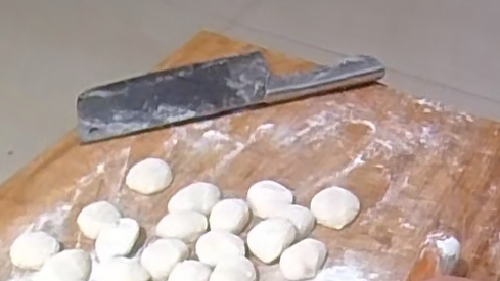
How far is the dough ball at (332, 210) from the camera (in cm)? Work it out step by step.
Opposite edges: (309, 207), (360, 207)
Actual size ~ 4.0 cm
Apparent size = 360 - 309 = 51 px
Focal length ~ 610 px
Distance = focal length * actual size / apparent size = 610 * 4.0 / 51 = 47.8 cm
